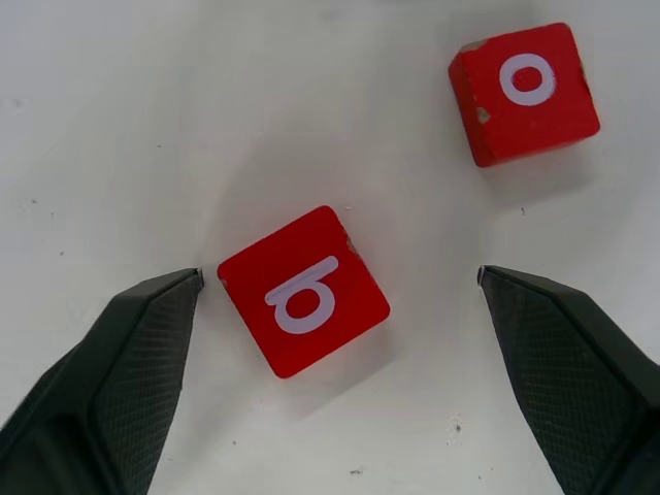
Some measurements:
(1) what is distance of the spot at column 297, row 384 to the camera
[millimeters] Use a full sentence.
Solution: The estimated depth of the spot at column 297, row 384 from the camera is 106 mm.
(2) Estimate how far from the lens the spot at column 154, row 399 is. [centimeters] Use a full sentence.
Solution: In this image, the depth of the spot at column 154, row 399 is roughly 7.3 cm.
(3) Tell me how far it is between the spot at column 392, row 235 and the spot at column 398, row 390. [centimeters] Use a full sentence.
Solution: Measured point to point, the spot at column 392, row 235 and the spot at column 398, row 390 are 4.1 cm apart.
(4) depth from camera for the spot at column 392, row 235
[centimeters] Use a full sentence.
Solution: From where the picture was taken, the spot at column 392, row 235 is about 10.8 cm away.
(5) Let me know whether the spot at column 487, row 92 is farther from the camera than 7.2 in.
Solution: no
